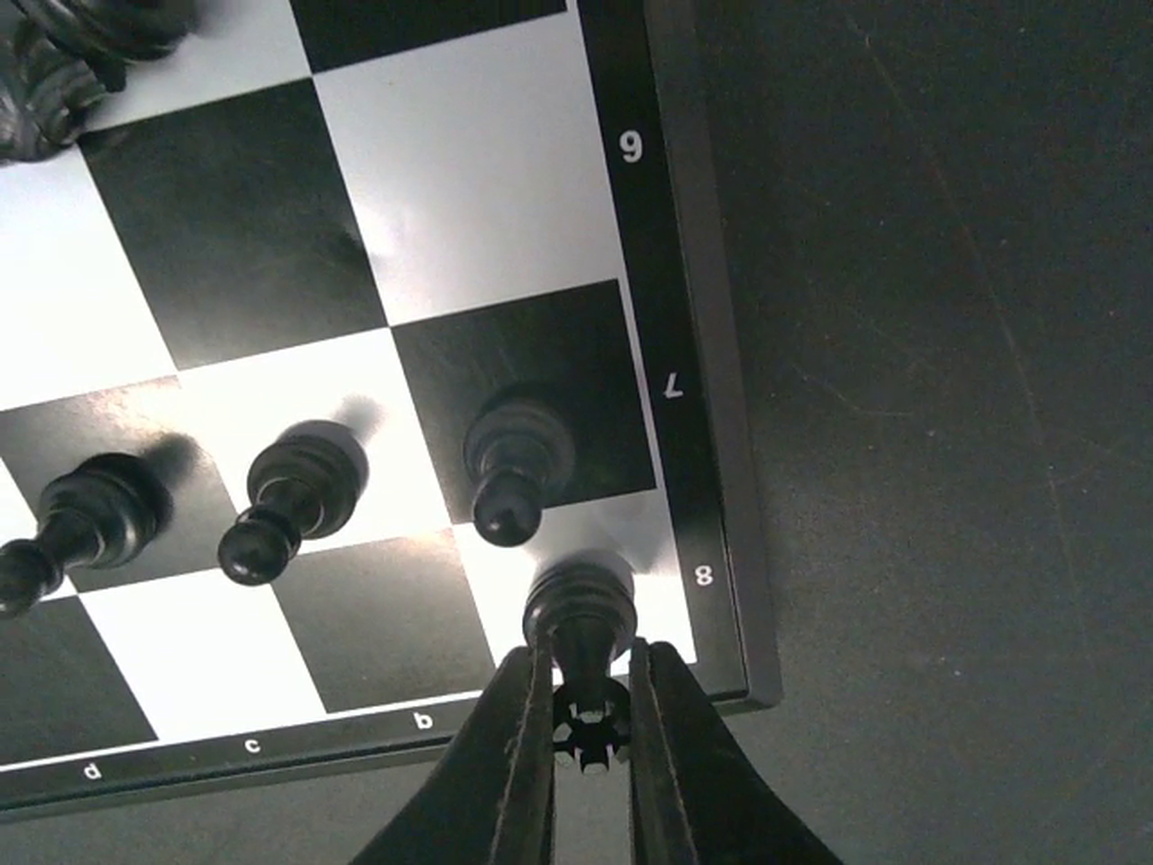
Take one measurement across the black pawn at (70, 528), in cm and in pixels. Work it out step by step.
True size ≈ 1.3 cm
Edge pixels: (49, 485), (90, 567)
Size in pixels = √((90 − 49)² + (567 − 485)²) = 92 px
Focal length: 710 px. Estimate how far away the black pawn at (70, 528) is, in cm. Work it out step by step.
Depth = focal length × true size ÷ size in pixels = 710 × 1.3 ÷ 92 = 10.0 cm
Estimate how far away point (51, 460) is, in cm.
10.4
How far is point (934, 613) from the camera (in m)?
0.131
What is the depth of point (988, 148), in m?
0.101
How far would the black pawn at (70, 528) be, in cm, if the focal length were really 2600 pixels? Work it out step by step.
Depth = focal length × true size ÷ size in pixels = 2600 × 1.3 ÷ 92 = 36.7 cm
